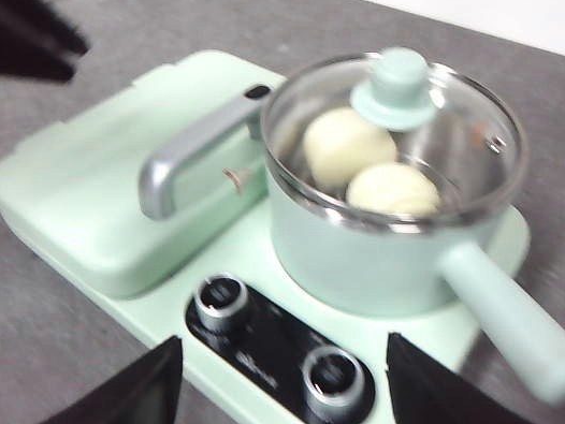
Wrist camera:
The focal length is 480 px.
* **the lid at 447,128 left-right relation to gripper:** Right
* **Camera frame vertical offset sign from the gripper axis for the lid at 447,128:** Up
* **approach-axis distance from the jaw tips to the smooth cream-white bun at 389,188:** 7.2 in
* **the lid at 447,128 along-axis distance ahead of gripper:** 9.1 in
* **the smooth cream-white bun at 389,188 left/right of gripper:** Right
